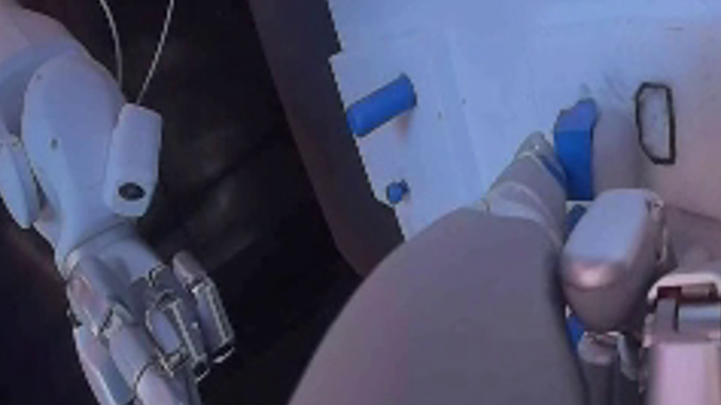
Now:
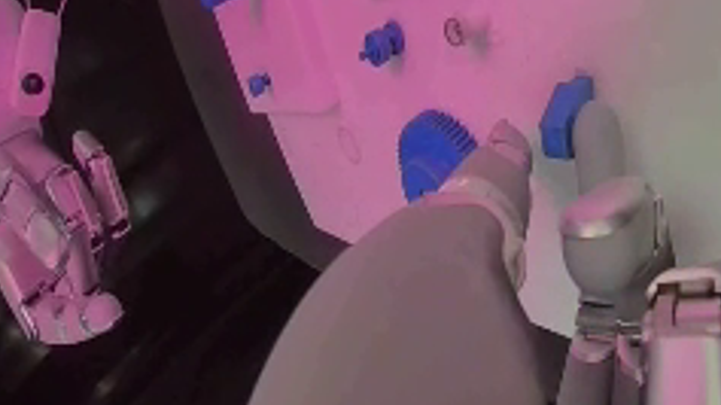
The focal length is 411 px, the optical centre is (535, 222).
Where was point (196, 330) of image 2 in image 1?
[271, 340]
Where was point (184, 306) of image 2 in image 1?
[259, 312]
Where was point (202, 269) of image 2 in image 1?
[279, 279]
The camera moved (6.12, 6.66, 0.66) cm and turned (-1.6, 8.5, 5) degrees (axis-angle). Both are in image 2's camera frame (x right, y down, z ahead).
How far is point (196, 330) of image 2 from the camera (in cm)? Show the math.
Match in image 1: (271, 340)
Lens distortion: too large to triangulate
Depth by eye: about 78.8 cm
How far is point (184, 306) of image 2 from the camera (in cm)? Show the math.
Match in image 1: (259, 312)
Lens distortion: too large to triangulate
Depth by eye: about 84.9 cm
